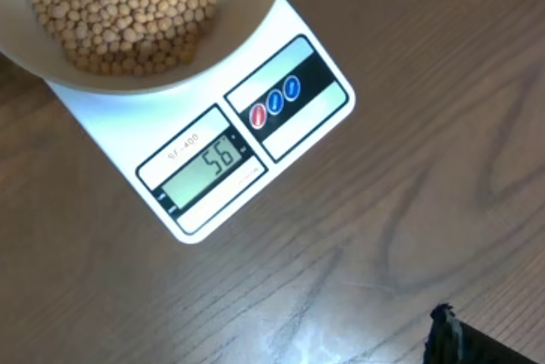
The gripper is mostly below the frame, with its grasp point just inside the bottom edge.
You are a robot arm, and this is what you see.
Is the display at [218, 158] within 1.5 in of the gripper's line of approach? No.
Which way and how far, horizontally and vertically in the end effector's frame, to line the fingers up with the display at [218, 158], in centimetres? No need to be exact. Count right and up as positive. (1, -6)
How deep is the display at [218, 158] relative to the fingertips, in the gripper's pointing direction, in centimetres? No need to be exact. 21
